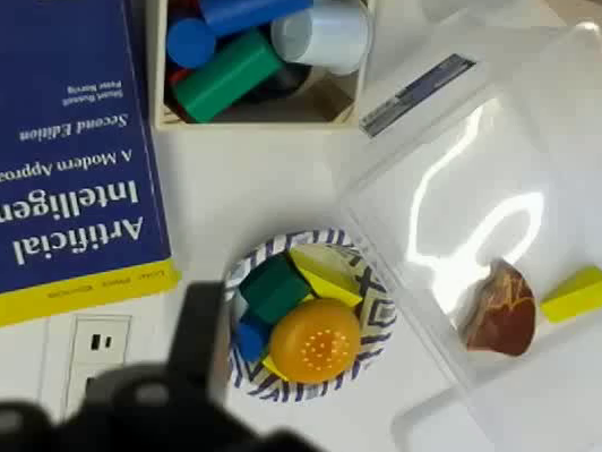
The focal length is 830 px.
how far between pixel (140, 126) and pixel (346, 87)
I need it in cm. 12.8
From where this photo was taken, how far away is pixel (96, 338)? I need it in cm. 60.9
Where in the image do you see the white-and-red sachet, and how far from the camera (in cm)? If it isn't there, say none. none
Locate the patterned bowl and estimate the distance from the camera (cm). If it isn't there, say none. (287, 389), 62.2 cm
